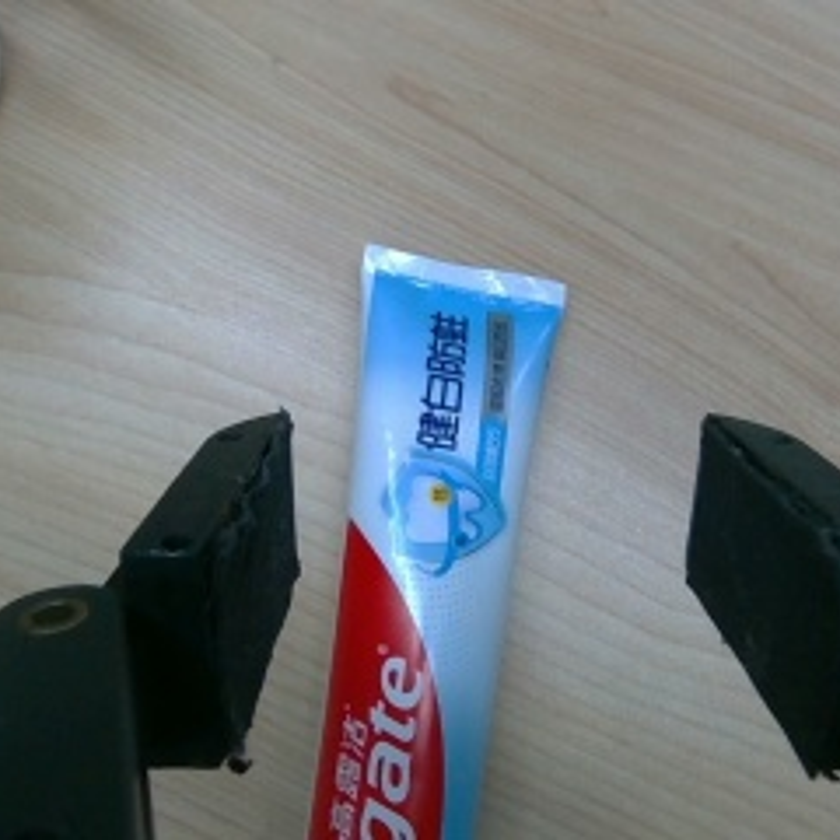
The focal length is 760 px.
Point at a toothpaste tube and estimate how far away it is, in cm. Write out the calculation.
Position in the image: (460, 323)
Edge pixels: (348, 543), (511, 558)
Apparent size = sqrt((511 - 348)^2 + (558 - 543)^2) = 164 px
Actual size: about 4.1 cm
Depth = focal length * actual size / apparent size = 760 * 4.1 / 164 = 19.0 cm
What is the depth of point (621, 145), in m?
0.235
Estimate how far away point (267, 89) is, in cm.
23.2
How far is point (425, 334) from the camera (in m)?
0.202
